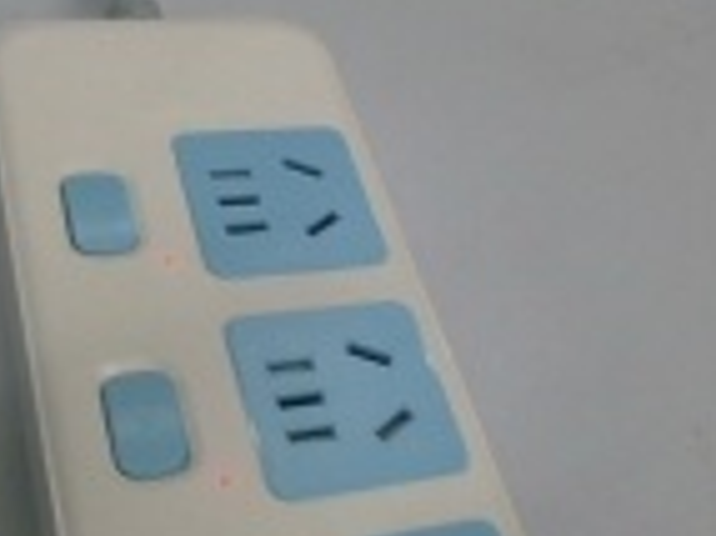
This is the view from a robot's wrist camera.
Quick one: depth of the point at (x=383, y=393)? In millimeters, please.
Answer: 185 mm
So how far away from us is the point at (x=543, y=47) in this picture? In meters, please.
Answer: 0.302 m
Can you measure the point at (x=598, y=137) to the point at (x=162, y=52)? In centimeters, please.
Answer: 12.1 cm
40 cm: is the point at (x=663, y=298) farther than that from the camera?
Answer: no
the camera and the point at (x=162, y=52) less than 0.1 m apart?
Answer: no
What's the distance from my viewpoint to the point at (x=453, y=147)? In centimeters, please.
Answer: 26.8 cm
